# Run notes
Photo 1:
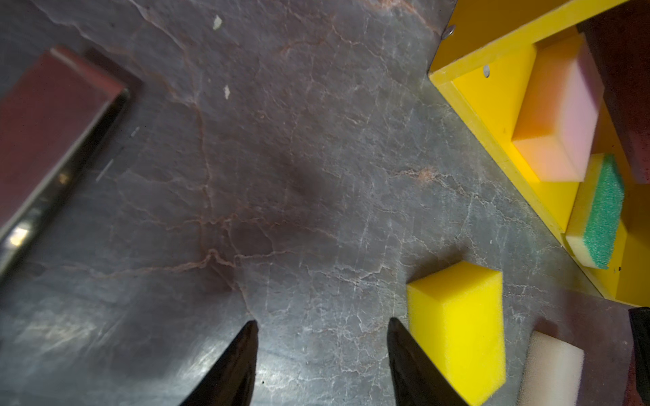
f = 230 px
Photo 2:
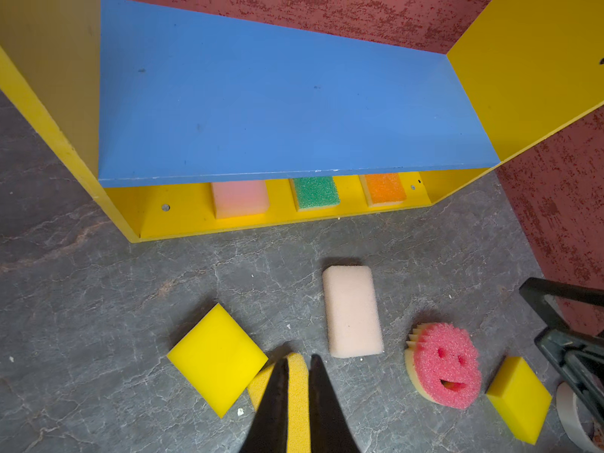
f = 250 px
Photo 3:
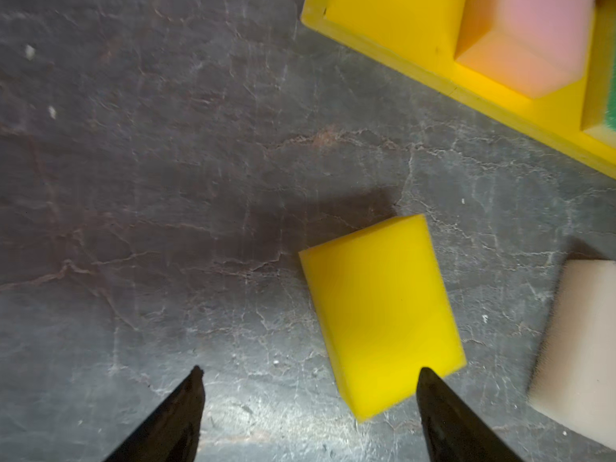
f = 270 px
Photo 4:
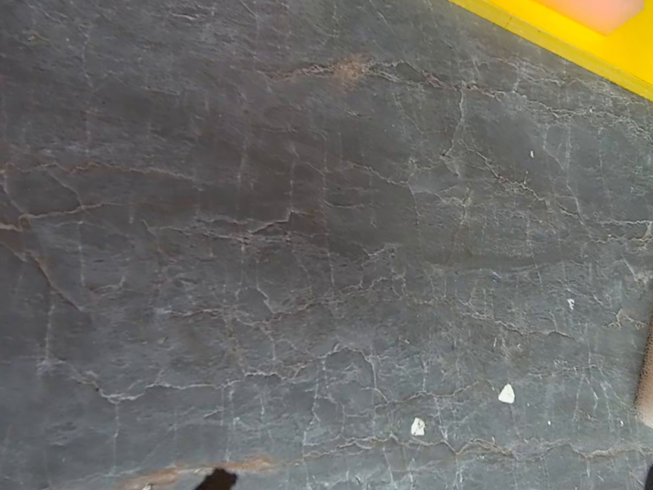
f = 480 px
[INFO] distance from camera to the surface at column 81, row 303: 8.2 inches.
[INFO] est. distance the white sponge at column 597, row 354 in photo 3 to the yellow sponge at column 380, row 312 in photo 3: 6.6 inches.
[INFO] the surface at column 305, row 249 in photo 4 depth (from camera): 8.8 inches.
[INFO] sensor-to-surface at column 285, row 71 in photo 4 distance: 9.2 inches.
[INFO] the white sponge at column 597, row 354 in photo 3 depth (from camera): 7.1 inches.
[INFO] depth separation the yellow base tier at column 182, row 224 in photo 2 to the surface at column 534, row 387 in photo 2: 2.7 inches.
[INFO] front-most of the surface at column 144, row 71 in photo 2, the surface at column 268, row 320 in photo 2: The surface at column 144, row 71 in photo 2.
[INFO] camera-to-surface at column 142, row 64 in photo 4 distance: 8.8 inches.
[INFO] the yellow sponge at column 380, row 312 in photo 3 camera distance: 5.6 inches.
